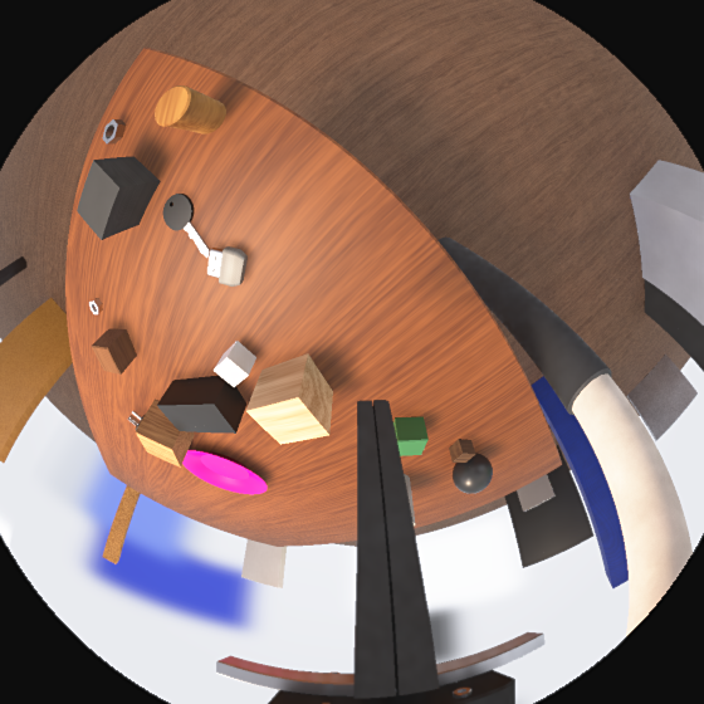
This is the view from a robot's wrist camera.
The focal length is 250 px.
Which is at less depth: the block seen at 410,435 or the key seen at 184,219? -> the key
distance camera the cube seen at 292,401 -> 170 mm
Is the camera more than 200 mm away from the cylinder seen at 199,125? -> no
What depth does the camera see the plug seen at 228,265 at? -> 149 mm
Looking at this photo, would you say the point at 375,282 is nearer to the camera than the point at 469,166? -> yes
